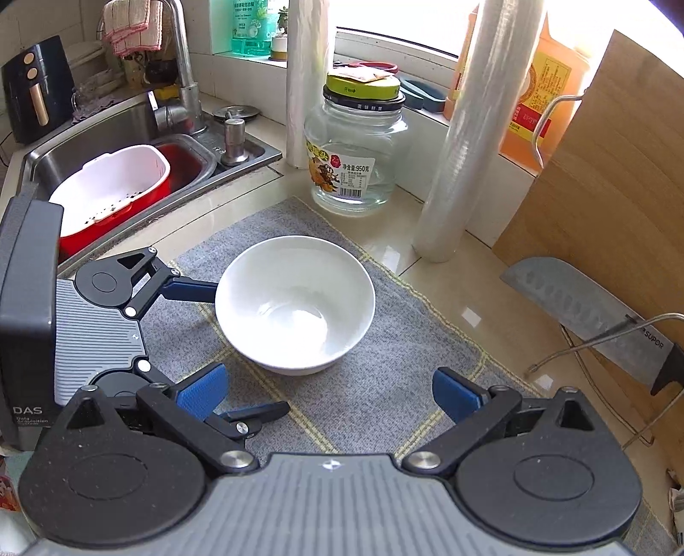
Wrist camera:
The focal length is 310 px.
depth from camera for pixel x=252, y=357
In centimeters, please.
Roughly 18.3 centimeters.
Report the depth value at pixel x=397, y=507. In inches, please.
1.6 inches from the camera.
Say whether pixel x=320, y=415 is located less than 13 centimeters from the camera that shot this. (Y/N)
N
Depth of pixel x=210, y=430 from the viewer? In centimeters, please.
I'd estimate 6.5 centimeters.
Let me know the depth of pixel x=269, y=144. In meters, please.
Pixel x=269, y=144 sits about 0.442 meters away.
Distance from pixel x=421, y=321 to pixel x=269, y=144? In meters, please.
I get 0.352 meters.
